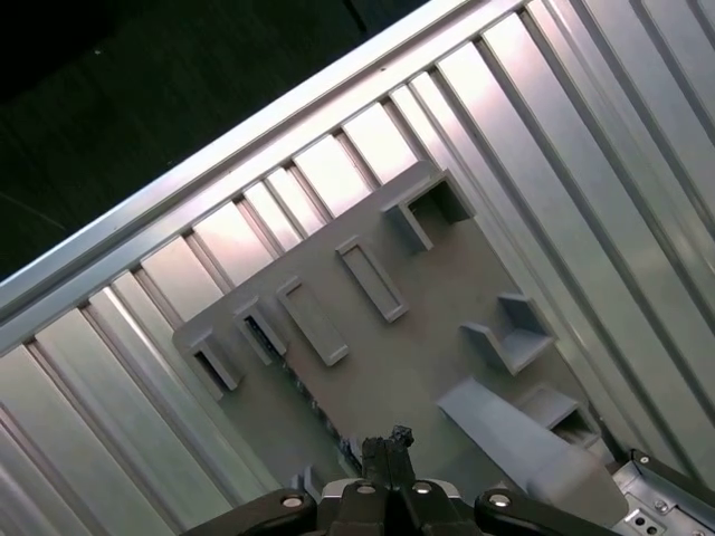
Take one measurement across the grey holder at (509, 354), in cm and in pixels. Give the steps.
Physical span ≈ 4.5 cm
Opposite edges: (483, 354), (539, 312)
Span in pixels = √((539 - 483)² + (354 - 312)²) = 70 px
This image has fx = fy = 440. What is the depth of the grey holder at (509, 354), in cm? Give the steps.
Distance = focal length × physical span / span in pixels = 440 × 4.5 / 70 = 28.3 cm
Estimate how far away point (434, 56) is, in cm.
30.3
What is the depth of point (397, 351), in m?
0.298
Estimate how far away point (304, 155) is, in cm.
29.5
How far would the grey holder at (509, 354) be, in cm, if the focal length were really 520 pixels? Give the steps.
Distance = focal length × physical span / span in pixels = 520 × 4.5 / 70 = 33.4 cm
